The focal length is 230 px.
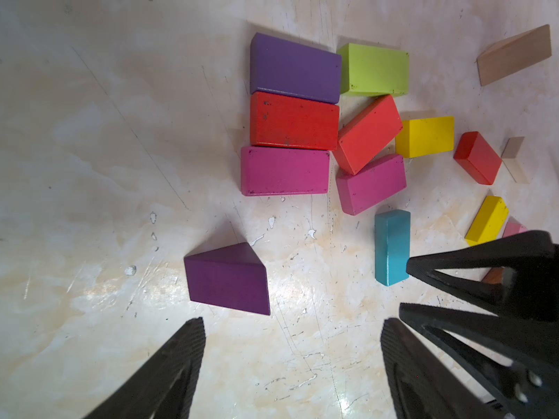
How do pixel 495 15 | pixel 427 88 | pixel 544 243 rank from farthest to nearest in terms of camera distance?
pixel 495 15, pixel 427 88, pixel 544 243

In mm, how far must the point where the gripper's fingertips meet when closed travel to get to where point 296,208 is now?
94

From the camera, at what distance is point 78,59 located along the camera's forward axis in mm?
116

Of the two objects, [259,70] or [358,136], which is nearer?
[259,70]

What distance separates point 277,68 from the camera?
0.460ft

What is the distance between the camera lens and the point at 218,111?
145 millimetres

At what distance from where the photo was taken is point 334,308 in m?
0.209

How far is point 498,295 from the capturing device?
160 millimetres

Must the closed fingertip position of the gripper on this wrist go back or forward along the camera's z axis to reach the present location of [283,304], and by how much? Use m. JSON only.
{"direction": "forward", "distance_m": 0.090}

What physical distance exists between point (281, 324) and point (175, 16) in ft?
0.669

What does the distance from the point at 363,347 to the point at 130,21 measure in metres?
0.294

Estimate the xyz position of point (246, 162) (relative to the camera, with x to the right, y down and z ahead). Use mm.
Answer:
(-20, -28, 144)

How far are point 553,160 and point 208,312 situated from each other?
1.701 ft

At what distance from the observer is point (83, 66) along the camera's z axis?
11.8cm

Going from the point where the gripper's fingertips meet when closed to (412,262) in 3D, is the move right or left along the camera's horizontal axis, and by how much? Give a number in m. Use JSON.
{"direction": "right", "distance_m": 0.095}

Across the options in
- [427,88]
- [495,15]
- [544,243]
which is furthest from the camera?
[495,15]

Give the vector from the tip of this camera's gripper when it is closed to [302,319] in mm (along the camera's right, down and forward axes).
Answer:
(16, 38, 100)

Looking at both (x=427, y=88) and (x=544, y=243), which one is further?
(x=427, y=88)

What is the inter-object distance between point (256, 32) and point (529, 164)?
1.188 feet

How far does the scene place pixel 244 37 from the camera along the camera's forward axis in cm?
14.4

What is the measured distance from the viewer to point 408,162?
0.706 ft

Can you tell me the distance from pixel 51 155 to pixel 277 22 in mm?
147

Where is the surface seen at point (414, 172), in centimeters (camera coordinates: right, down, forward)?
(13.2, -3.4, 22.1)

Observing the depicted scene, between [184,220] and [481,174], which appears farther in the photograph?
[481,174]

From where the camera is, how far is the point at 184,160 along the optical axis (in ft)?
0.468

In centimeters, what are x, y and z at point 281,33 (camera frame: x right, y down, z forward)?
(0.2, -11.0, 15.2)

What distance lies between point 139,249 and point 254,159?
8.4cm
